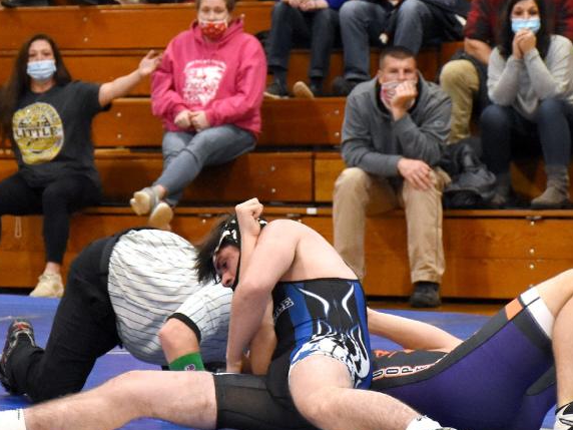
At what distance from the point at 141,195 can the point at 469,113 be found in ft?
7.26

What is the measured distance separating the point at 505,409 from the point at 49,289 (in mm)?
8852

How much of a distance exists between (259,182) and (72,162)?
3.96 ft

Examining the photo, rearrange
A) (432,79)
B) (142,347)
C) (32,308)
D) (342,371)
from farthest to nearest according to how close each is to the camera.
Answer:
(432,79) → (32,308) → (142,347) → (342,371)

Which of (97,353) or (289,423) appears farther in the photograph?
(97,353)

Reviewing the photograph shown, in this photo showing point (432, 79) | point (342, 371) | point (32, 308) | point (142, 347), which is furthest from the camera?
point (432, 79)

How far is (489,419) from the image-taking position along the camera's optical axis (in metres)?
7.14

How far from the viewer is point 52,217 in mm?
15974

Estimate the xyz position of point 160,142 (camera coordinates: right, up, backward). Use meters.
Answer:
(-0.86, 0.50, -17.63)

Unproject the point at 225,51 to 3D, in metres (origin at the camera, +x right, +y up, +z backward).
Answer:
(-0.39, 1.05, -16.41)

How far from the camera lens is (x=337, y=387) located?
683 cm

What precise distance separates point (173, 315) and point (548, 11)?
796 cm

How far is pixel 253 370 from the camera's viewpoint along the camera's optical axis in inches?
294

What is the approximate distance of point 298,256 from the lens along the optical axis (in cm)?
739

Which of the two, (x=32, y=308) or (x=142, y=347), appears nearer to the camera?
(x=142, y=347)

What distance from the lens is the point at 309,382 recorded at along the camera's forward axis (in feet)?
22.6

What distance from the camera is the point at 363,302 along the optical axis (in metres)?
7.48

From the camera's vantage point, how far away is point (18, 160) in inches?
654

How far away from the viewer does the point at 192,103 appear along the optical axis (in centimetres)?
1638

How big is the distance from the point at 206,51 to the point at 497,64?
2.12 meters

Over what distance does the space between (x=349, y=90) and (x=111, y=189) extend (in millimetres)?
1785

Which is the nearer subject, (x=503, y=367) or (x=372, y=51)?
(x=503, y=367)

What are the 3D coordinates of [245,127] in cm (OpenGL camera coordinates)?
(-26, 55, -1629)
